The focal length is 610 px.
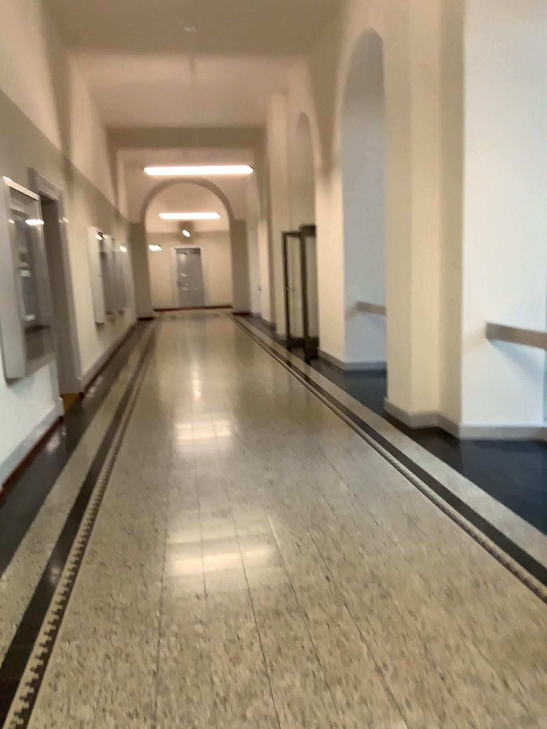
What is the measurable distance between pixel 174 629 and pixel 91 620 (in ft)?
1.26

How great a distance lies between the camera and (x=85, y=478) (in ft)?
14.6

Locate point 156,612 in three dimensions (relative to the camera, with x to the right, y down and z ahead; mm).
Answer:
(-513, 1087, 2646)

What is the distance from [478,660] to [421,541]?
3.21 feet

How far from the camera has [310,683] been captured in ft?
7.11

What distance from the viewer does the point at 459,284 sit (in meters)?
4.80

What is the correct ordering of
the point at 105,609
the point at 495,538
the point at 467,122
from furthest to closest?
the point at 467,122, the point at 495,538, the point at 105,609

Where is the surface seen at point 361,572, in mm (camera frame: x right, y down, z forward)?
(418, 1009, 2920)

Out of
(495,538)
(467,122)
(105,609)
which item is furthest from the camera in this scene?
(467,122)

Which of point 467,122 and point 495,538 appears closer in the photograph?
point 495,538

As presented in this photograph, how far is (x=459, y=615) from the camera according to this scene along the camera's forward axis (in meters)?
2.54

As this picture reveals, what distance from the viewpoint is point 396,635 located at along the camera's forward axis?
2420mm

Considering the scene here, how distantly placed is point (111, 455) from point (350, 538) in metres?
2.42

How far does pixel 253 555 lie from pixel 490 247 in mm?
3047

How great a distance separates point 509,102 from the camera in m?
4.54

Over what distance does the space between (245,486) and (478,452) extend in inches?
72.9

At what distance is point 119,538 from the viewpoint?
11.2ft

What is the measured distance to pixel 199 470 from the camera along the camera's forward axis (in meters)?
4.53

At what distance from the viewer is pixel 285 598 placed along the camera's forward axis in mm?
2723

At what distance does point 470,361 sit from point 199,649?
331 cm

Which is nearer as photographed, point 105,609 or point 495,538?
point 105,609

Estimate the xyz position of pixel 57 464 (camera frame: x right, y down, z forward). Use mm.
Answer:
(-1719, 805, 4805)

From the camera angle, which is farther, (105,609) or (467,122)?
(467,122)
